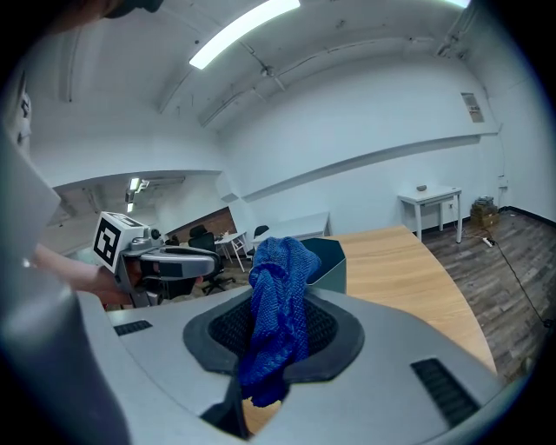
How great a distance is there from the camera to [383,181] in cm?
169.6

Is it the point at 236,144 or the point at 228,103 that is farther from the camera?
the point at 236,144

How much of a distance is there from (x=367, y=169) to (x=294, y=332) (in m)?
2.410

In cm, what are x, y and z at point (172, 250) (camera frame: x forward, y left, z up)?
(19.6, 18.2, -5.3)

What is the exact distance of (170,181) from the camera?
342.7 cm

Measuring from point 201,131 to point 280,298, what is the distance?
3295 mm

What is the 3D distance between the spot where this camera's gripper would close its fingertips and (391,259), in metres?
0.741

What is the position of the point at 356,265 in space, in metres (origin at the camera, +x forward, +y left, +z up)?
(0.607, -0.426, -0.234)

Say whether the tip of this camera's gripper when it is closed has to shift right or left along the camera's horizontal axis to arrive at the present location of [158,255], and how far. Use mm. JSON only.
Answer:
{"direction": "left", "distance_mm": 155}

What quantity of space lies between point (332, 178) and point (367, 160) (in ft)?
2.150

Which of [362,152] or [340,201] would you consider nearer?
[362,152]

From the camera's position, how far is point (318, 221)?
1.792 metres

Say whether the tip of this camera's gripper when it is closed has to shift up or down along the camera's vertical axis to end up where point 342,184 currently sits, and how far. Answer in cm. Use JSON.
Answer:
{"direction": "up", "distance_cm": 65.5}

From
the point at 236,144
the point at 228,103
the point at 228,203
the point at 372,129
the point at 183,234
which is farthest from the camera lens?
the point at 183,234

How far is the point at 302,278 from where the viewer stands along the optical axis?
0.283 ft

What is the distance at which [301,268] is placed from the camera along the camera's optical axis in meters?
0.091

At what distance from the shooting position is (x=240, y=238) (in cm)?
308.6

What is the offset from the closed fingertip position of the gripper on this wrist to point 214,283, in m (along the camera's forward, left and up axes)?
(2.110, 1.145, -1.134)

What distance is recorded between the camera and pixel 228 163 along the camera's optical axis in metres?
2.761

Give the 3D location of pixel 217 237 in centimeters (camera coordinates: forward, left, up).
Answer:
(308.7, 142.5, -41.7)

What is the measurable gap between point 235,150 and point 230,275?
9.044 ft

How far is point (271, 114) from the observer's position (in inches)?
81.58

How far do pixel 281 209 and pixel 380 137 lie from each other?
2141 millimetres

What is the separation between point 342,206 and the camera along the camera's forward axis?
2095 millimetres

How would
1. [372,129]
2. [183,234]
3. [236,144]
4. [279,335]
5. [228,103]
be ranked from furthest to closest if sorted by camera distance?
[183,234] → [236,144] → [228,103] → [372,129] → [279,335]

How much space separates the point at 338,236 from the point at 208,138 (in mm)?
3070

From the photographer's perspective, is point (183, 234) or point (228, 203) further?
point (183, 234)
